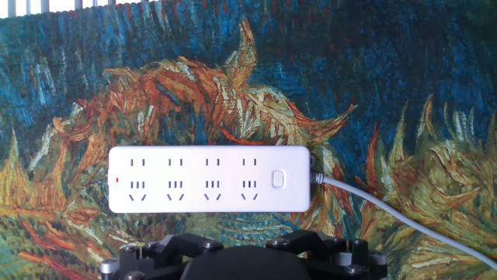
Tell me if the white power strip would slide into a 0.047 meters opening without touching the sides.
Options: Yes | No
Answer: No
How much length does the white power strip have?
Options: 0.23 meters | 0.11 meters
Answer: 0.23 meters
